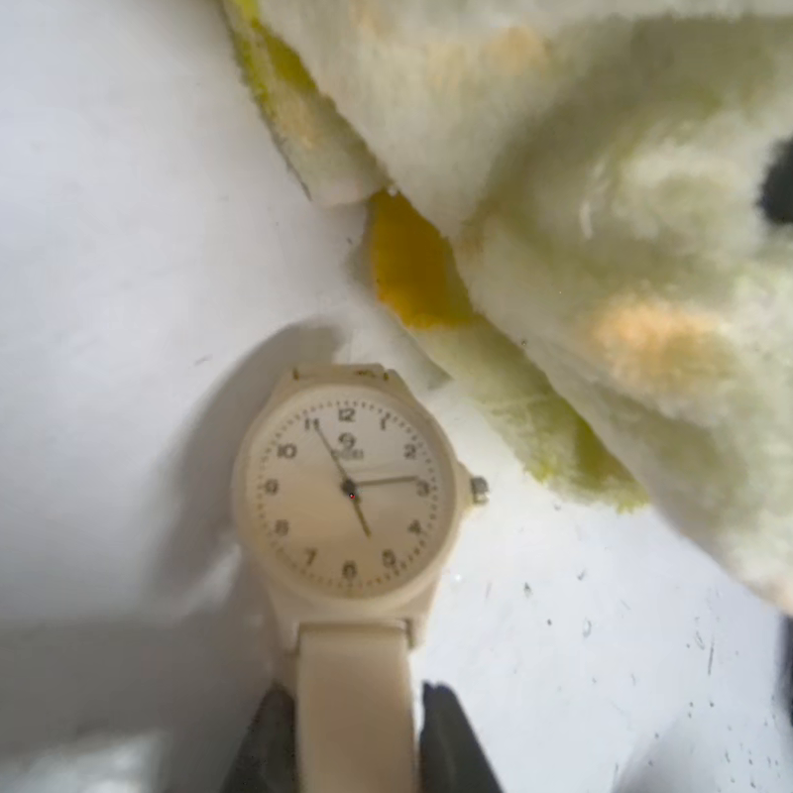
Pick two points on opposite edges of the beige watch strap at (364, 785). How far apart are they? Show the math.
Physical size ≈ 1.4 cm
Endpoints: (301, 788), (418, 783)
Size in the image = sqrt((418 - 301)^2 + (788 - 783)^2) = 117 px
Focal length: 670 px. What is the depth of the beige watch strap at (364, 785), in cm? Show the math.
Depth = focal length * physical size / size in the image = 670 * 1.4 / 117 = 8.0 cm
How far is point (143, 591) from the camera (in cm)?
9.1
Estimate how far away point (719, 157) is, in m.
0.063
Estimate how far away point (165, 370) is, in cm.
9.4
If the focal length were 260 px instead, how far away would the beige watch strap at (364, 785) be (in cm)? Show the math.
Depth = focal length * physical size / size in the image = 260 * 1.4 / 117 = 3.1 cm
